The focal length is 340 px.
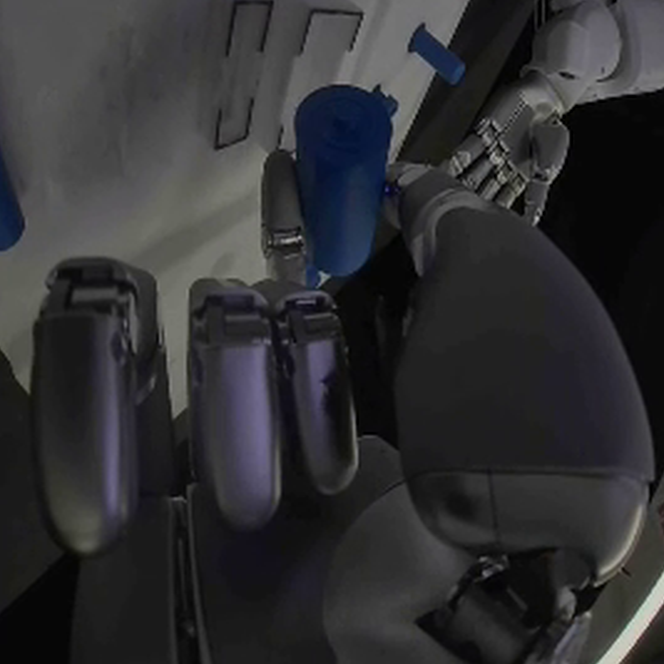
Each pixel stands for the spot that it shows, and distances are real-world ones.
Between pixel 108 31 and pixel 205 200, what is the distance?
9.5cm

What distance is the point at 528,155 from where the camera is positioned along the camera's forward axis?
29.8cm

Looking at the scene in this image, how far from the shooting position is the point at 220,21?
0.10 metres

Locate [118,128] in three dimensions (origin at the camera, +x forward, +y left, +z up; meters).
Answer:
(0.099, 0.080, 0.055)

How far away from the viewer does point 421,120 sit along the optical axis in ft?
1.21

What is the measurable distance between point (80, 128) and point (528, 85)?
39.1 cm

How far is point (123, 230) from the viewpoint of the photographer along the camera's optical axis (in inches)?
5.26

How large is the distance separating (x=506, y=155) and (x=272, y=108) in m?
0.27

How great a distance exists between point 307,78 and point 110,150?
0.11m

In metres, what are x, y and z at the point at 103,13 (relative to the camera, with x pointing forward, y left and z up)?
(0.066, 0.071, 0.070)

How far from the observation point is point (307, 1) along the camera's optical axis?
0.394ft

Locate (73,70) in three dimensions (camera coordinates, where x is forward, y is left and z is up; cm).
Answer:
(7.1, 8.1, 5.8)

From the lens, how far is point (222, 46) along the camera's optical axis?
0.11 m

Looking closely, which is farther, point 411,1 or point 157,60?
point 411,1

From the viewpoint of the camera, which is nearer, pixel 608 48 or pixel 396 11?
pixel 396 11

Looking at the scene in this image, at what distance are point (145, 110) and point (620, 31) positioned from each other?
0.48 meters

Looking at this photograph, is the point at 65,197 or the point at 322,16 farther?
the point at 322,16

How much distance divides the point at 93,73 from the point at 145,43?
20mm

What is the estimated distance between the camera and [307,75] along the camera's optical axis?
15.8cm

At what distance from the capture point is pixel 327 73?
16.8cm

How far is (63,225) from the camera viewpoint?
105 millimetres

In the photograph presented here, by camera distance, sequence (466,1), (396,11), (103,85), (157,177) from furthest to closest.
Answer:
1. (466,1)
2. (396,11)
3. (157,177)
4. (103,85)

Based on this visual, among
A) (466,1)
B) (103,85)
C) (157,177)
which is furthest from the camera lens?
(466,1)
